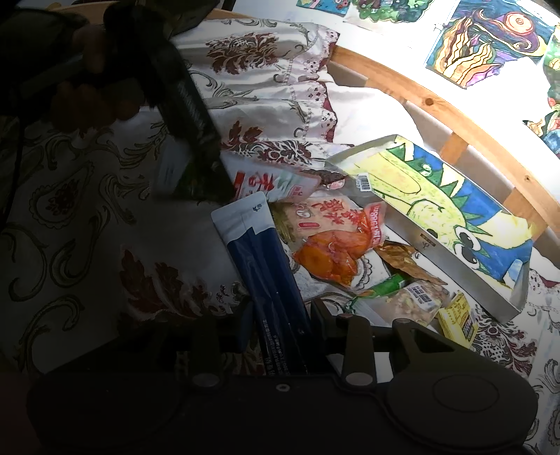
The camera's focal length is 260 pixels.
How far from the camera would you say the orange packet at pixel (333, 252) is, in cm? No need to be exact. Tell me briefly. 22 cm or so.
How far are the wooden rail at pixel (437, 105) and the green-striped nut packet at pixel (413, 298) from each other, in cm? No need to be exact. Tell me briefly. roughly 52 cm
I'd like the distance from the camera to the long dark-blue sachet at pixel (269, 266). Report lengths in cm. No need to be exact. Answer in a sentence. The camera is 15 cm from the long dark-blue sachet at pixel (269, 266).
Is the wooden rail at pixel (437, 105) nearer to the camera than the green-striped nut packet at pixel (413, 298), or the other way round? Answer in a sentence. The closer one is the green-striped nut packet.
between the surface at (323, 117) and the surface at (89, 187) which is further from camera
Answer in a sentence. The surface at (323, 117), it's more distant.
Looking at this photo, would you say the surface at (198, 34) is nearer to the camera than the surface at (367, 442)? nope
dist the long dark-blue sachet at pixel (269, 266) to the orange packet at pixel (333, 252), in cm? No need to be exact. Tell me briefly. About 8 cm, straight-line.
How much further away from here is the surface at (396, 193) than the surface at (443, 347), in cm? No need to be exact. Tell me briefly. by 32 cm
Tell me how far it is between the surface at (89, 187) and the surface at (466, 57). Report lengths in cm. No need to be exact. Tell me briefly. Estimated: 76 cm.
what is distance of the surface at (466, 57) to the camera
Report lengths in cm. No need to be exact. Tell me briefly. Depth: 39 cm.
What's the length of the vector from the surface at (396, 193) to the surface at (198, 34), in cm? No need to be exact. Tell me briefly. Around 47 cm.
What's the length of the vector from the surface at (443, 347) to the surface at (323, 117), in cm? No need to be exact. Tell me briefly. Estimated: 48 cm.
